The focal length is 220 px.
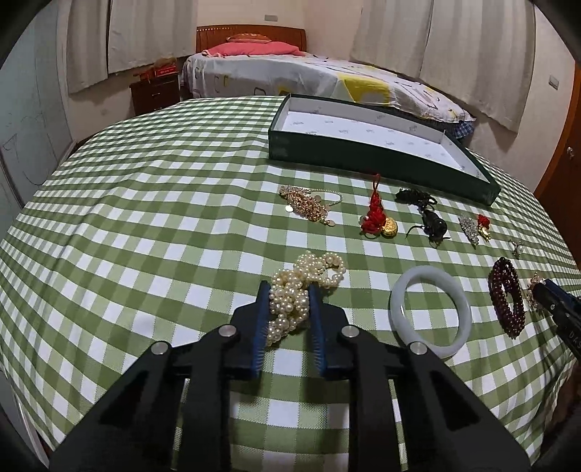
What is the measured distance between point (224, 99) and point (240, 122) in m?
0.165

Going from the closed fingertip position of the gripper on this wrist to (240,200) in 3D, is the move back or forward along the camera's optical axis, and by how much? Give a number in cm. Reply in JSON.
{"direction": "forward", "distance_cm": 5.5}

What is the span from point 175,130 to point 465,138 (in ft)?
6.181

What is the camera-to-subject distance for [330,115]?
1.220 ft

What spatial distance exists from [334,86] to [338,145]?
41.0 cm

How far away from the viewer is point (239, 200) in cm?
18.5

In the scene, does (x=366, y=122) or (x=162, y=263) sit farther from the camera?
(x=366, y=122)

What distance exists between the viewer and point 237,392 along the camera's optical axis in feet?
0.291

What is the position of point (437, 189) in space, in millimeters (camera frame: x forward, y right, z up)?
(234, 185, 57)

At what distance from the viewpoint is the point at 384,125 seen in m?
0.367

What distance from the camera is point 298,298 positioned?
0.369 feet

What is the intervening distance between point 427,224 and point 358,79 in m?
0.541

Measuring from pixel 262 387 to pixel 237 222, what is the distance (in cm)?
11.6

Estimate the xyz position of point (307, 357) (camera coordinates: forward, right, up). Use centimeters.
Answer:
(10.5, 0.9, -6.5)

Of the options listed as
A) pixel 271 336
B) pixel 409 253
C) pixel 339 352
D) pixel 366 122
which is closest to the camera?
pixel 339 352

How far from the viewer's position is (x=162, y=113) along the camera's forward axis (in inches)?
14.61

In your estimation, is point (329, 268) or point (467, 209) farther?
point (467, 209)

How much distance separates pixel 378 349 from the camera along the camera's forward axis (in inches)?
2.60

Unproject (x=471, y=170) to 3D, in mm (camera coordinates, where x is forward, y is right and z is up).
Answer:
(275, 308, 108)

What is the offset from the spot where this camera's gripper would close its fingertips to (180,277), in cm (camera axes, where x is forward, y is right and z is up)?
(0.0, -7.1, 0.7)

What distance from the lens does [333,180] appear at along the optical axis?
0.716 ft

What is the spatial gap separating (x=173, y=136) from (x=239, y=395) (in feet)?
1.092

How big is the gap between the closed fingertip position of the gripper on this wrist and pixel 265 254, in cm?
3.3

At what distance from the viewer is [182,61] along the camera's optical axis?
5.013ft

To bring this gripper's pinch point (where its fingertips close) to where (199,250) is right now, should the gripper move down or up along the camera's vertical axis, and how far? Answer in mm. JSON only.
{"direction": "up", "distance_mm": 24}

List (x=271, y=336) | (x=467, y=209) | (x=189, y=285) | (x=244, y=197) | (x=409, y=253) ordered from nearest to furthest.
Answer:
1. (x=271, y=336)
2. (x=189, y=285)
3. (x=409, y=253)
4. (x=244, y=197)
5. (x=467, y=209)

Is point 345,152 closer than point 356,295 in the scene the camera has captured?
No
